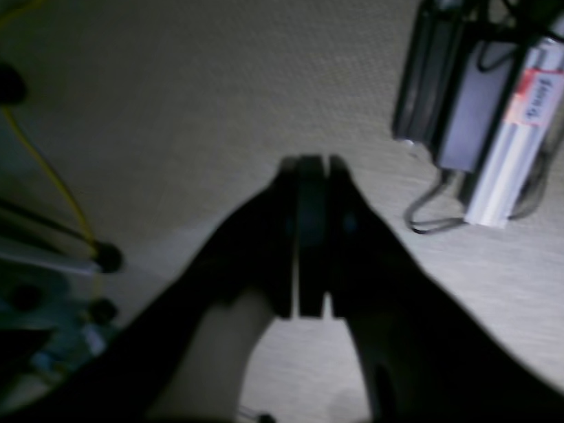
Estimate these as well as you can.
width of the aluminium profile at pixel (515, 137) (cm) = 8
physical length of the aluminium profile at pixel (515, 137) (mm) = 301
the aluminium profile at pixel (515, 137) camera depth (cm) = 58
